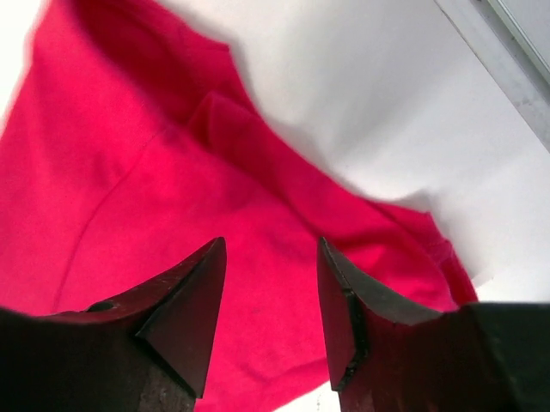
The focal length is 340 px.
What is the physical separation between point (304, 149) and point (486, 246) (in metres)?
0.129

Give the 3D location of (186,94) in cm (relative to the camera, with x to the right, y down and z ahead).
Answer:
(-4.6, -5.2, 16.1)

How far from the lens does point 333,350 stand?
0.328 feet

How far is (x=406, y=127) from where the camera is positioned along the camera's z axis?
0.561 feet

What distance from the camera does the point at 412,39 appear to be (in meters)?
0.153

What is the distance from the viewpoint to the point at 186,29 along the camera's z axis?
14.8 cm

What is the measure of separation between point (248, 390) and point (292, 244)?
5.30 inches

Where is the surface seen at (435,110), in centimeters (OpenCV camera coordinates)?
(7.6, -4.7, 16.7)

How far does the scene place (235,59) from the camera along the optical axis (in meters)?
0.156

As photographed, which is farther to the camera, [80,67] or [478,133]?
[478,133]

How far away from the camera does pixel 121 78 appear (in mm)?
153

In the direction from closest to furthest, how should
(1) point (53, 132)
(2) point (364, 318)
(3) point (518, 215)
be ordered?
(2) point (364, 318)
(1) point (53, 132)
(3) point (518, 215)

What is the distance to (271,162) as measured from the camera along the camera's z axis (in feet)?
0.577

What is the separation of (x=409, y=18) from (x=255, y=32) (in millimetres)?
69

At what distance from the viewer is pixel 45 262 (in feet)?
0.668

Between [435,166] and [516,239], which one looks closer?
[435,166]

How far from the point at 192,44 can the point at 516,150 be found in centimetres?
17.3
